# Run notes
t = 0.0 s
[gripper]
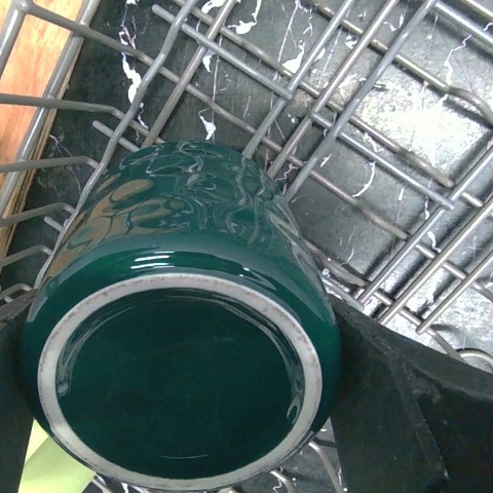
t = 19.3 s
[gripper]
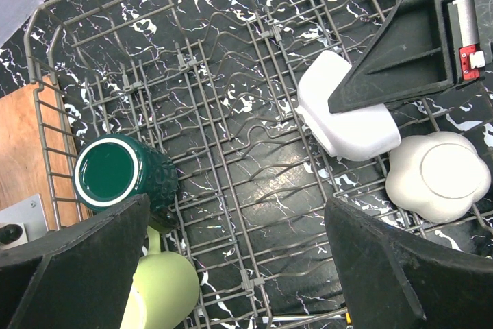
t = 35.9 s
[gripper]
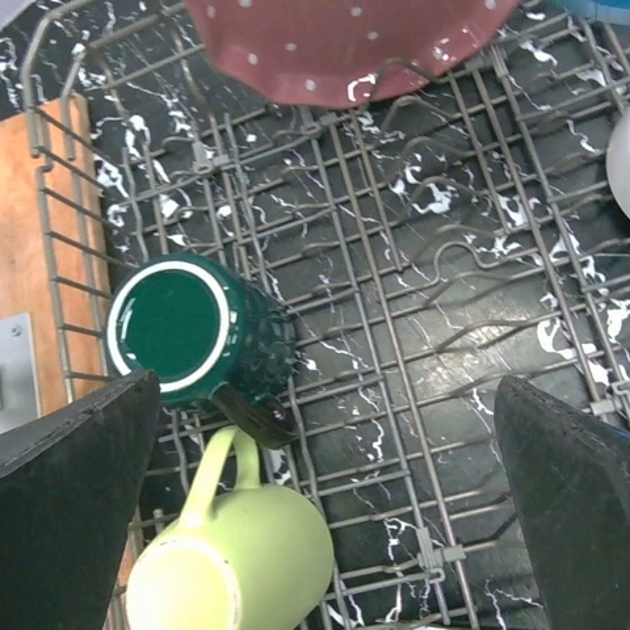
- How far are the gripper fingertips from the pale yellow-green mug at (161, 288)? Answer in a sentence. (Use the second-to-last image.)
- The distance from the fingertips to the pale yellow-green mug at (161, 288) is 16.6 centimeters.
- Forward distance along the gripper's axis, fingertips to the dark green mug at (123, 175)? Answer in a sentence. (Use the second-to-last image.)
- Measured along the approach axis, the fingertips are short of the dark green mug at (123, 175) by 9.8 centimeters.
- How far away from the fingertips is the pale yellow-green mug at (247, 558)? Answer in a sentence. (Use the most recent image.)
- The pale yellow-green mug at (247, 558) is located 14.4 centimeters from the end effector's fingertips.
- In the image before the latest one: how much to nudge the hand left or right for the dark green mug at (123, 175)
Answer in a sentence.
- Seen from the wrist camera, the dark green mug at (123, 175) is offset from the fingertips by 11.3 centimeters left.
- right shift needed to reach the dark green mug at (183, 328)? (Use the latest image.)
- No
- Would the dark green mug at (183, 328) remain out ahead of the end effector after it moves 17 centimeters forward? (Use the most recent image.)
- No
